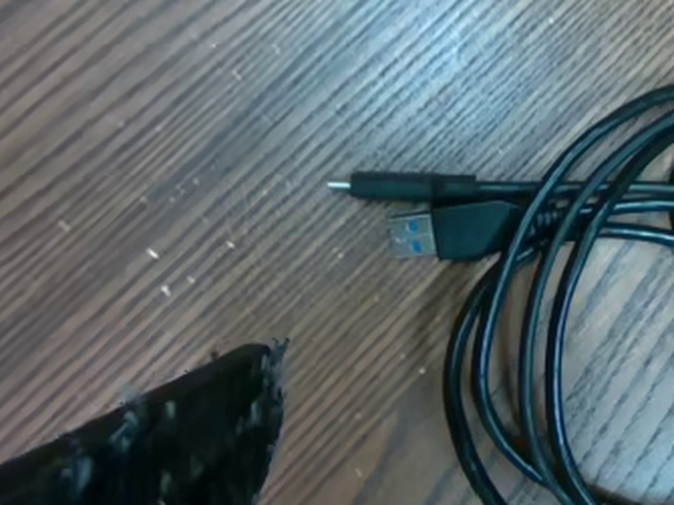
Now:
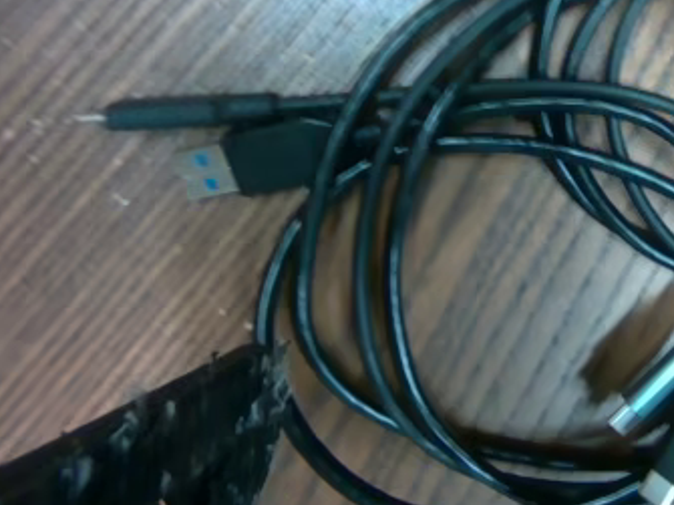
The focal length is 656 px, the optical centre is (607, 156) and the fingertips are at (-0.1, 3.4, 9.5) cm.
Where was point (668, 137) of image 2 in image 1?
out of view
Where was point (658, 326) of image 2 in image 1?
out of view
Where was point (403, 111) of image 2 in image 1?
[578, 202]
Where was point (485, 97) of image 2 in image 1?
[639, 195]
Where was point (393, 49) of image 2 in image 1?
[575, 151]
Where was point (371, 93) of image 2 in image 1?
[553, 185]
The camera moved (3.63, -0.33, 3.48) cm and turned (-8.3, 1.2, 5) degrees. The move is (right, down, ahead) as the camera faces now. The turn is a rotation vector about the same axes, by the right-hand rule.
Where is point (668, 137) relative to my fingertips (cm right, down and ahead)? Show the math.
Match in image 1: out of view, so can't triangulate
Depth by eye: about 16.9 cm
Right of the camera = (x - centre x) * depth / focal length = (668 - 607) * 16.9 / 656 = 1.6 cm
Down from the camera = (y - centre y) * depth / focal length = (137 - 156) * 16.9 / 656 = -0.5 cm
From the fingertips = (right, down, depth) - fingertips = (1.6, -0.5, 16.9) - (-0.1, 3.4, 9.5) = (1.7, -3.9, 7.4) cm
Would closing now pinch that exact spot? no
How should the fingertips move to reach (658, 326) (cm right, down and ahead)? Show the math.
Match in image 1: out of view, so can't triangulate
Depth by eye: about 19.0 cm
Right of the camera = (x - centre x) * depth / focal length = (658 - 607) * 19.0 / 656 = 1.5 cm
Down from the camera = (y - centre y) * depth / focal length = (326 - 156) * 19.0 / 656 = 4.9 cm
From the fingertips = (right, down, depth) - fingertips = (1.5, 4.9, 19.0) - (-0.1, 3.4, 9.5) = (1.6, 1.5, 9.5) cm
Would closing now pinch that exact spot? no
